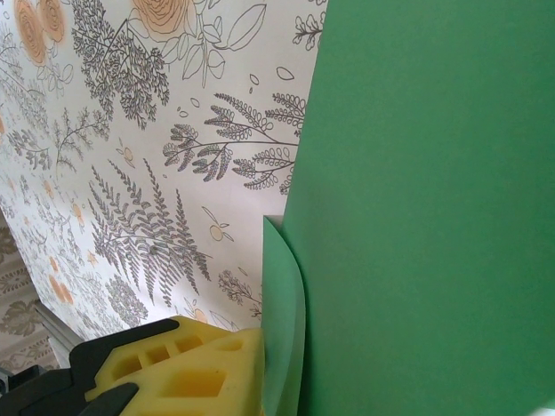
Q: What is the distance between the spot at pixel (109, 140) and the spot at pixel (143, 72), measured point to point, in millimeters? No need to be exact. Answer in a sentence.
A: Going straight from the spot at pixel (109, 140) to the spot at pixel (143, 72) covers 61 mm.
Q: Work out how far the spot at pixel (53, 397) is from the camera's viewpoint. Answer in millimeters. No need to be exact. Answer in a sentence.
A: From the look of it, the spot at pixel (53, 397) is 113 mm from the camera.
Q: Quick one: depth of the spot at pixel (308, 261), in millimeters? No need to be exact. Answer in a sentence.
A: The z-distance from the camera to the spot at pixel (308, 261) is 122 mm.
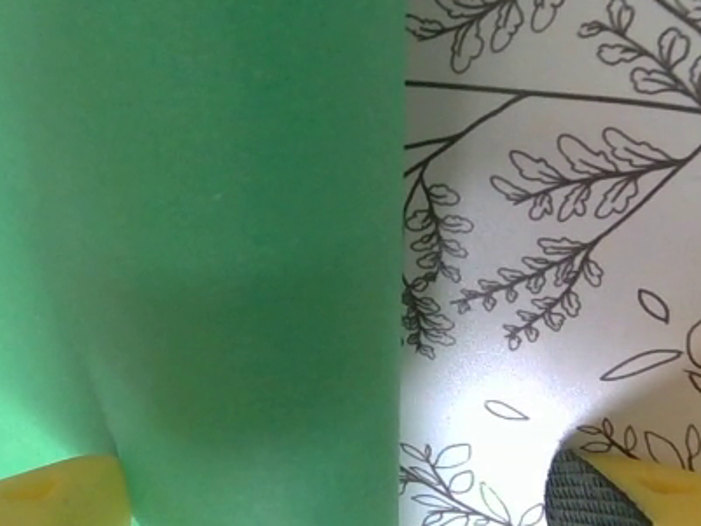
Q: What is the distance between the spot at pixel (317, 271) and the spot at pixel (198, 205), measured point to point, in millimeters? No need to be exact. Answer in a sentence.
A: Going straight from the spot at pixel (317, 271) to the spot at pixel (198, 205) covers 14 mm.
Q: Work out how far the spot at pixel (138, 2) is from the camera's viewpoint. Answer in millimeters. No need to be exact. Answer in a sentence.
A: From the look of it, the spot at pixel (138, 2) is 61 mm from the camera.
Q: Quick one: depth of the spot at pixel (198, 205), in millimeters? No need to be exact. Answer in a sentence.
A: The z-distance from the camera to the spot at pixel (198, 205) is 68 mm.
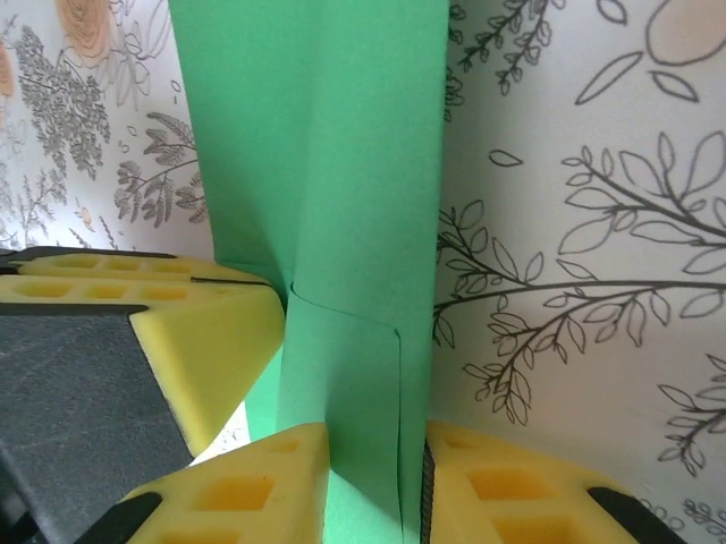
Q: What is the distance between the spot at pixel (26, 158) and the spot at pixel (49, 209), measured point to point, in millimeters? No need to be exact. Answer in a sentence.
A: Going straight from the spot at pixel (26, 158) to the spot at pixel (49, 209) covers 28 mm.
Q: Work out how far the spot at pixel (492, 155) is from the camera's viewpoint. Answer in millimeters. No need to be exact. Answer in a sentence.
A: From the look of it, the spot at pixel (492, 155) is 74 mm from the camera.
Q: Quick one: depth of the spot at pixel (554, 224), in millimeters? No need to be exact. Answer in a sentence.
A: The z-distance from the camera to the spot at pixel (554, 224) is 71 mm.
